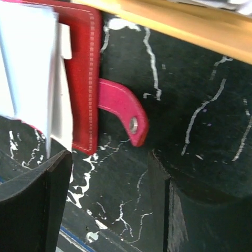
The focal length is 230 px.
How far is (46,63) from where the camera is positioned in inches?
5.57

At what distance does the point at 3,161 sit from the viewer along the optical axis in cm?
28.1

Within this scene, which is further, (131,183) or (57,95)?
(131,183)

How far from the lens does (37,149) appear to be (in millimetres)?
224

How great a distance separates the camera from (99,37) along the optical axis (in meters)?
0.132

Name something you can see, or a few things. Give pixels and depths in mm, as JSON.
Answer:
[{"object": "white card", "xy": [63, 115], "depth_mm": 162}]

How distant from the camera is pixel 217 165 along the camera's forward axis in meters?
0.137

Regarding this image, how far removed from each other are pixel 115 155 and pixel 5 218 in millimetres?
116

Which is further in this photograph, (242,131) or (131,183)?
(131,183)

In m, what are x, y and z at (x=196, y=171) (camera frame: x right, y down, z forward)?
(0.045, 0.029, 0.146)

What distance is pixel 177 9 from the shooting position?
9.1 cm

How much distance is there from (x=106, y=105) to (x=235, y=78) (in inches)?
3.12

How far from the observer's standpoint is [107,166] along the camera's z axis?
0.608 ft

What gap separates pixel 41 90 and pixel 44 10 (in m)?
0.052

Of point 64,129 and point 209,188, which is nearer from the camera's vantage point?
point 209,188

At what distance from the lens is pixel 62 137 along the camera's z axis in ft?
0.568

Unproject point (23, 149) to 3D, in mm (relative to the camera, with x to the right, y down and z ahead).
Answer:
(-109, 24, 238)

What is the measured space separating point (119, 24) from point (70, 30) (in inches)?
1.16
